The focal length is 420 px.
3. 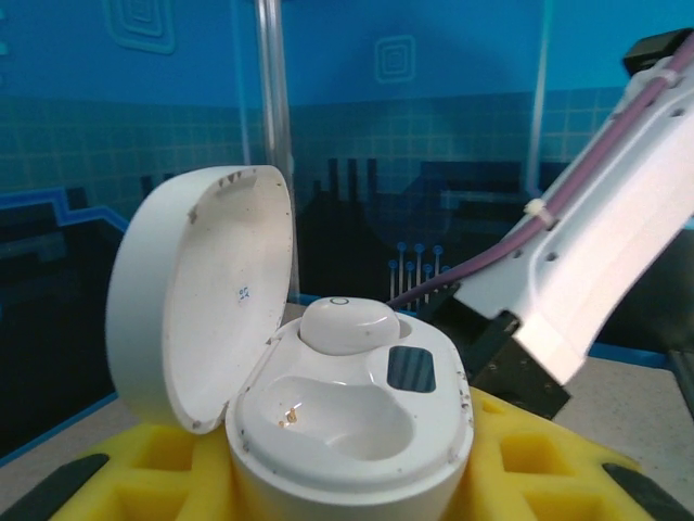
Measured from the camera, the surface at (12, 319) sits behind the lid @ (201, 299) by 43.0cm.
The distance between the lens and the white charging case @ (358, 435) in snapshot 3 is 6.3cm.
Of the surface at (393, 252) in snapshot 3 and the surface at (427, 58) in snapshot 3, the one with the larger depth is the surface at (393, 252) in snapshot 3.
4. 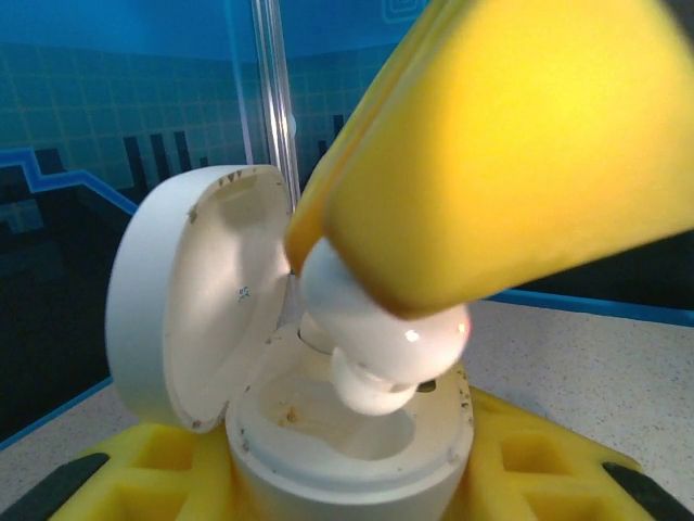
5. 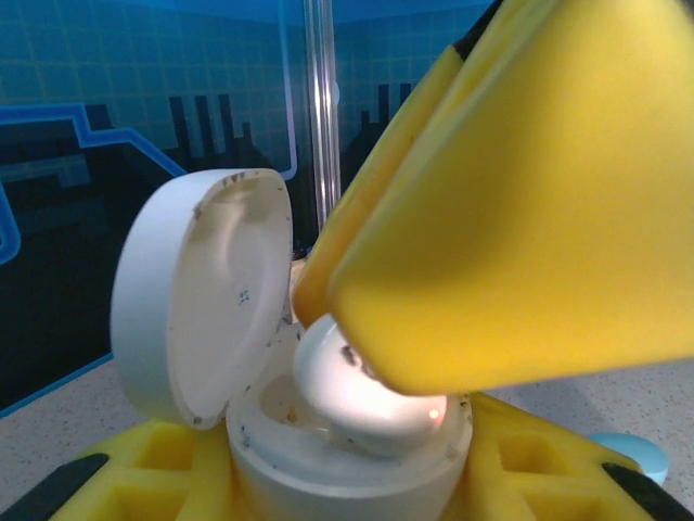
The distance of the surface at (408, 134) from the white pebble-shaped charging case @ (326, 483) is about 5.8cm.
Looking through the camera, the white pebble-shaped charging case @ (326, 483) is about 5.3cm away.
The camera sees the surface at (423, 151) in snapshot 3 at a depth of 77.2cm.
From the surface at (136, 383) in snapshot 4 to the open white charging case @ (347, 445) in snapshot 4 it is 2.9cm.
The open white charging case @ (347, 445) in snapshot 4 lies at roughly 6.0cm from the camera.
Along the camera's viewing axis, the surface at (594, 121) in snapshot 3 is 64.1cm out.
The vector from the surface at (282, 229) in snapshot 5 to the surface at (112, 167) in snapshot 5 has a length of 51.6cm.
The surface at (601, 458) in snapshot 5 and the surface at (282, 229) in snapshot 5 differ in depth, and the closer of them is the surface at (601, 458) in snapshot 5.
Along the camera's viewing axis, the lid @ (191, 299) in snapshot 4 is 7.0cm out.
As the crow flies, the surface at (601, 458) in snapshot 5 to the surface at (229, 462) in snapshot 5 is 5.4cm.
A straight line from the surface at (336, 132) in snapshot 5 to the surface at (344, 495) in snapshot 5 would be 82.7cm long.
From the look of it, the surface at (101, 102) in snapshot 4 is 53.8cm from the camera.
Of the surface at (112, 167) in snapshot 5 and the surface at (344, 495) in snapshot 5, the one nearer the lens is the surface at (344, 495) in snapshot 5.
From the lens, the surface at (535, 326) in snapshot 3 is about 19.1cm away.
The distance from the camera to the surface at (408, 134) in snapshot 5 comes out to 7.7cm.
